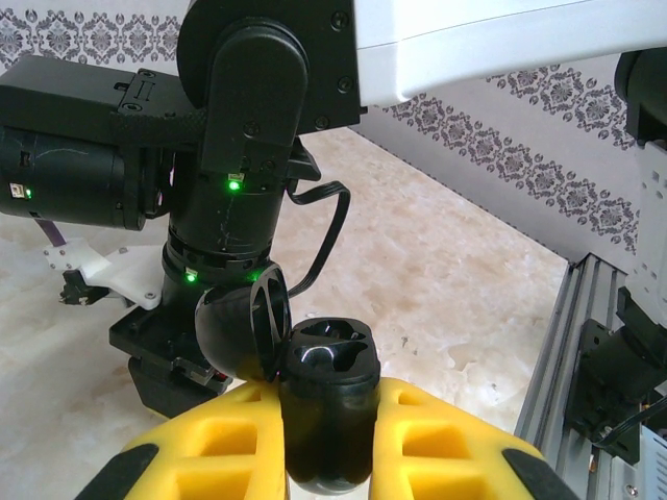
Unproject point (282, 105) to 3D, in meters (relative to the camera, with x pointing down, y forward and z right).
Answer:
(-0.053, 0.148, -0.016)

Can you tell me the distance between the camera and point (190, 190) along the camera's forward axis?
19.4cm

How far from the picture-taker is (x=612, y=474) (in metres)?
0.375

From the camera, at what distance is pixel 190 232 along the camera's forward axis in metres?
0.204

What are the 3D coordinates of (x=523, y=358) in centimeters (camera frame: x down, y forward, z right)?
(11.9, 45.8, 22.2)

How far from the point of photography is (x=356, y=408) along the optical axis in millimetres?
75

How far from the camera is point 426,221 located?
62.5 centimetres

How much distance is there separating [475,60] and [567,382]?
42.0 cm

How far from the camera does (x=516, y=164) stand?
726 mm

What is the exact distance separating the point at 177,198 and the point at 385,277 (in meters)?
0.328

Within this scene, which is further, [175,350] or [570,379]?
[570,379]

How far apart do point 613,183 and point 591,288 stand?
176mm

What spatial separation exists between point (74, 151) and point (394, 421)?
0.564ft

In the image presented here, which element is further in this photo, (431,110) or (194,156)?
(431,110)

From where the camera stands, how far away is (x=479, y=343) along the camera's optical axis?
1.496 ft

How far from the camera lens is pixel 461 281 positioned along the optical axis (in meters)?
0.532

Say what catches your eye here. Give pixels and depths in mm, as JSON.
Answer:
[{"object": "open black plastic charging case", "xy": [326, 380], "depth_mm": 74}]

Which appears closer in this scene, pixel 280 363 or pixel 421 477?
pixel 421 477
